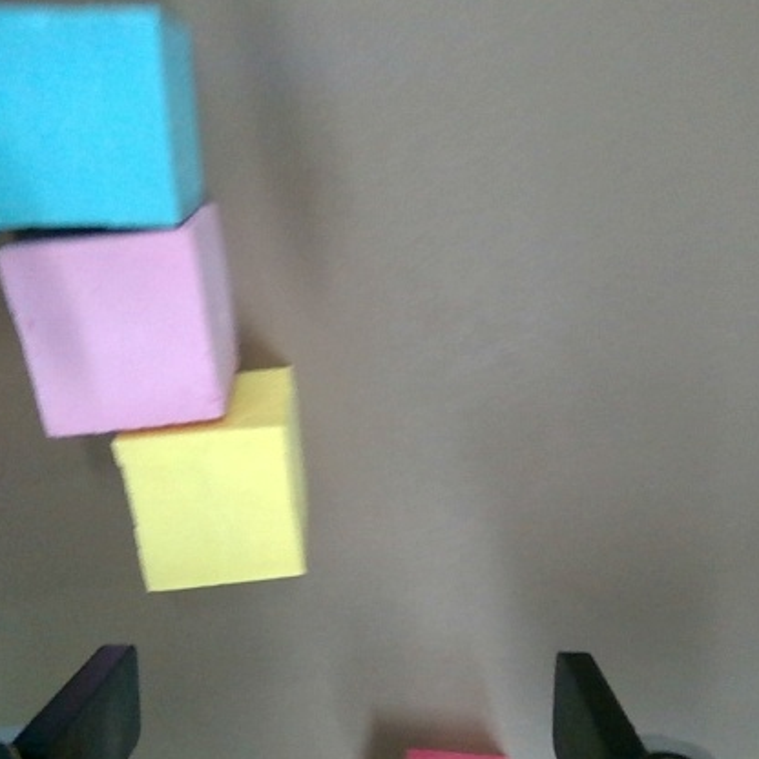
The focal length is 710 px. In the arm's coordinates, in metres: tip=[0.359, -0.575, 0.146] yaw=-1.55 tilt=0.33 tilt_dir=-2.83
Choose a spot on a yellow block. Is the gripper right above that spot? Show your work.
Yellow block: pixel (218, 486)
Where the gripper would land: (333, 425)
Error right in the image ≈ -0.042 m
Error up in the image ≈ 0.005 m (as if seen from straight overhead; perspective puts the point's pixel below the landing spot)
Image right, in the arm's axes = (cos(yaw), sin(yaw)) = (cos(-1.55), sin(-1.55)) = (0.021, -1.000)
Image up, in the arm's axes = (-sin(yaw), cos(yaw)) = (1.000, 0.021)
Move = error right * image right + error up * image up = -0.042 * (0.021, -1.000) + 0.005 * (1.000, 0.021) = (0.004, 0.042) m
New position = tip + move = (0.359, -0.575) + (0.004, 0.042) = (0.363, -0.533) m
Length of the move = sqrt(0.004^2 + 0.042^2) = 0.042 m
Lined up (within 0.02 m)? 0.042 >= 0.02, so no
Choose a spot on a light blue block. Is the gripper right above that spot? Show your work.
Light blue block: pixel (68, 101)
Where the gripper would land: (333, 425)
Error right in the image ≈ -0.070 m
Error up in the image ≈ 0.128 m
Image right, in the arm's axes = (cos(yaw), sin(yaw)) = (cos(-1.55), sin(-1.55)) = (0.021, -1.000)
Image up, in the arm's axes = (-sin(yaw), cos(yaw)) = (1.000, 0.021)
Move = error right * image right + error up * image up = -0.070 * (0.021, -1.000) + 0.128 * (1.000, 0.021) = (0.127, 0.073) m
New position = tip + move = (0.359, -0.575) + (0.127, 0.073) = (0.486, -0.502) m
Length of the move = sqrt(0.127^2 + 0.073^2) = 0.146 m
Lined up (within 0.02 m)? 0.146 >= 0.02, so no
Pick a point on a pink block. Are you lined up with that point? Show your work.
Pink block: pixel (121, 312)
Where the gripper would land: (333, 425)
Error right in the image ≈ -0.066 m
Error up in the image ≈ 0.067 m
Image right, in the arm's axes = (cos(yaw), sin(yaw)) = (cos(-1.55), sin(-1.55)) = (0.021, -1.000)
Image up, in the arm's axes = (-sin(yaw), cos(yaw)) = (1.000, 0.021)
Move = error right * image right + error up * image up = -0.066 * (0.021, -1.000) + 0.067 * (1.000, 0.021) = (0.066, 0.067) m
New position = tip + move = (0.359, -0.575) + (0.066, 0.067) = (0.425, -0.508) m
Length of the move = sqrt(0.066^2 + 0.067^2) = 0.094 m
Lined up (within 0.02 m)? 0.094 >= 0.02, so no
